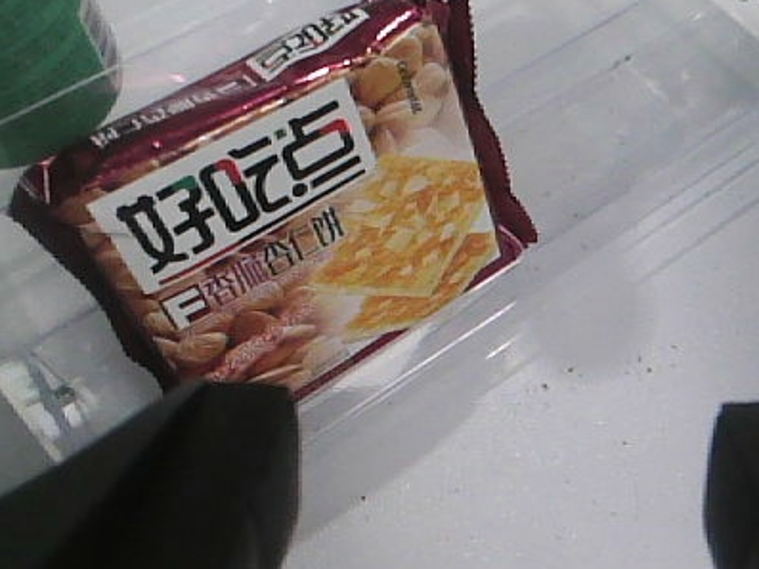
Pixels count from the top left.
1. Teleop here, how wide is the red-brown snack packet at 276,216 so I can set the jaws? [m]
0.136 metres
